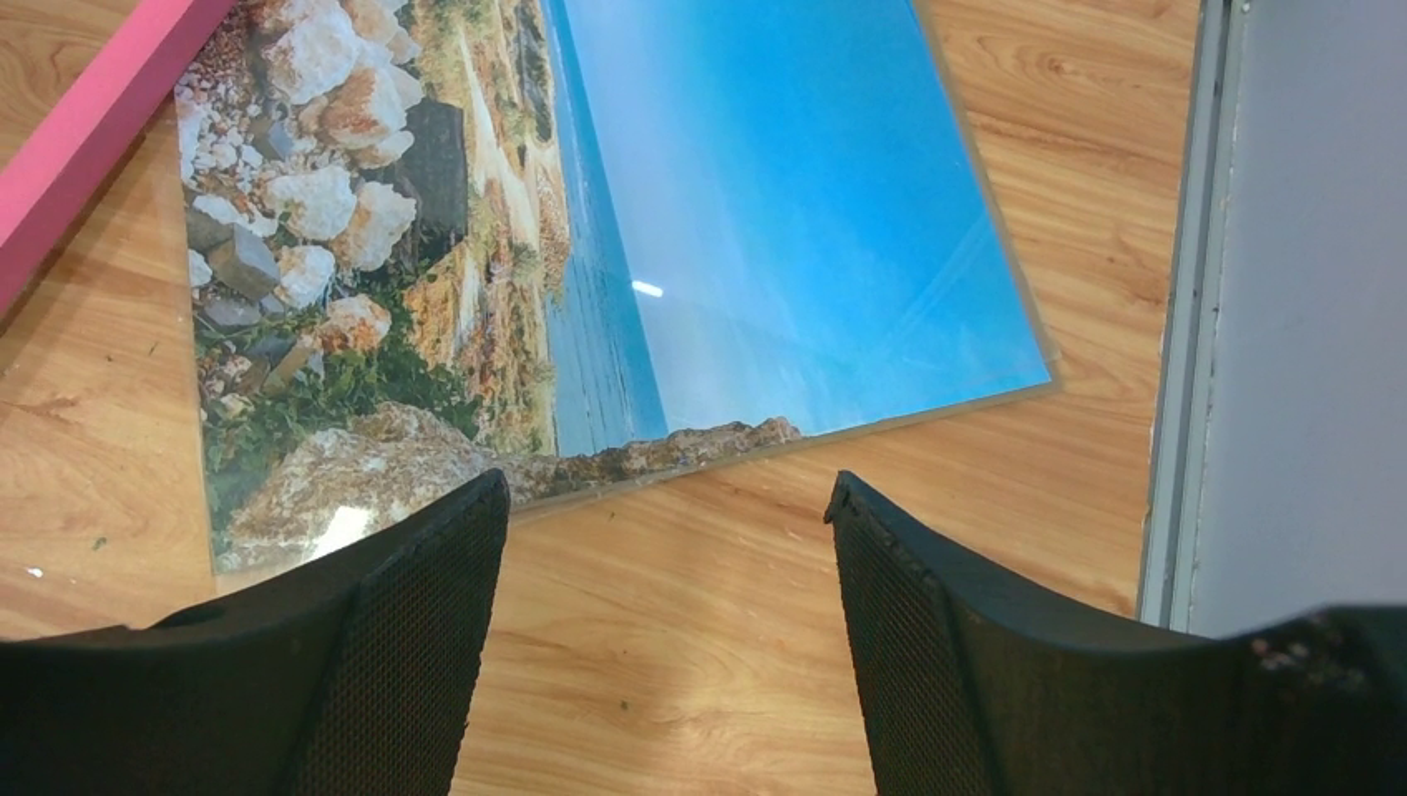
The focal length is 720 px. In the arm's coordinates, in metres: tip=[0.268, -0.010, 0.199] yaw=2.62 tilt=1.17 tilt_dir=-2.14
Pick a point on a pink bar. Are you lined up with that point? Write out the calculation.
Pink bar: at (70, 153)
Spot straight below the gripper: (633, 555)
Error right in the image: about -0.258 m
Error up in the image: about 0.169 m
Image right, in the arm's axes = (cos(yaw), sin(yaw)) = (cos(2.62), sin(2.62)) = (-0.867, 0.498)
Image up, in the arm's axes = (-sin(yaw), cos(yaw)) = (-0.498, -0.867)
Move = error right * image right + error up * image up = -0.258 * (-0.867, 0.498) + 0.169 * (-0.498, -0.867) = (0.140, -0.275) m
Target = tip + move = (0.268, -0.010) + (0.140, -0.275) = (0.408, -0.285) m
Length of the move = sqrt(0.140^2 + (-0.275)^2) = 0.309 m
Lined up (within 0.02 m)? 0.309 >= 0.02, so no
